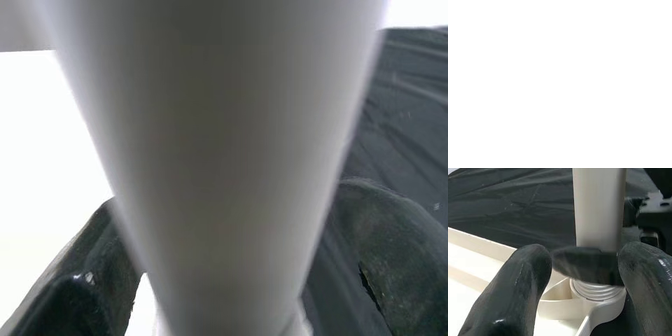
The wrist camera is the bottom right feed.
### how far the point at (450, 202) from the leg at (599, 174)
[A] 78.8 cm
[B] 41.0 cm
B

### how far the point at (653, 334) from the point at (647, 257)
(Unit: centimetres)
2.4 cm

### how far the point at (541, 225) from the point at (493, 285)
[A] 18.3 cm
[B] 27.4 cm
B

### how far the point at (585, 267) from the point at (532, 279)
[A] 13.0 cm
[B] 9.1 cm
B

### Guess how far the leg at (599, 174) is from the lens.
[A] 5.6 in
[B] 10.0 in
A

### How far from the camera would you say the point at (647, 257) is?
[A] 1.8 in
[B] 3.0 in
B

